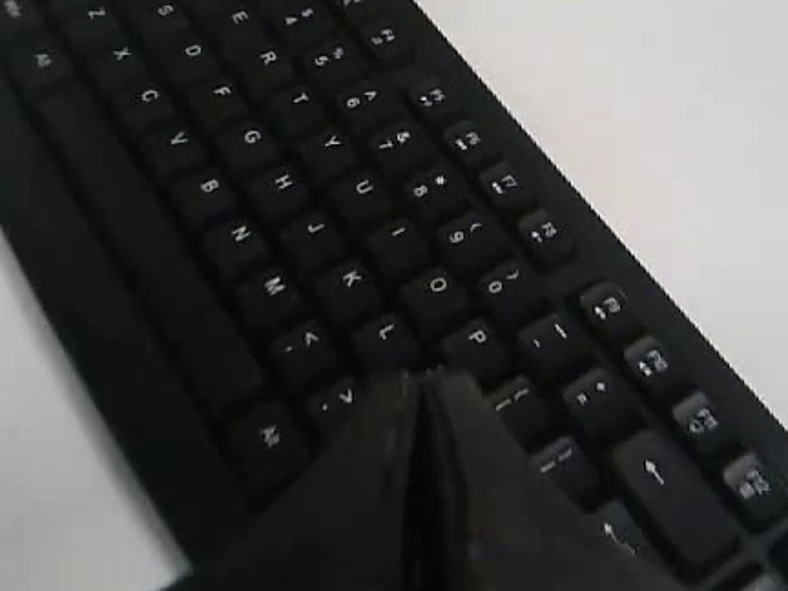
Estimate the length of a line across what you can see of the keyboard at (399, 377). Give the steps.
Real size ≈ 14.0 cm
Edge pixels: (191, 557), (592, 212)
Size in the image = √((592 − 191)² + (557 − 212)²) = 529 px
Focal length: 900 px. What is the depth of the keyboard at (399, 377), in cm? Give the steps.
Distance = focal length × real size ÷ size in the image = 900 × 14.0 ÷ 529 = 23.8 cm
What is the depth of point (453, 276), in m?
0.248
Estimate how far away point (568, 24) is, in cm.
31.1
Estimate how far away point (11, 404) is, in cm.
23.7
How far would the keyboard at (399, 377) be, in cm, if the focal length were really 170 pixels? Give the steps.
Distance = focal length × real size ÷ size in the image = 170 × 14.0 ÷ 529 = 4.5 cm
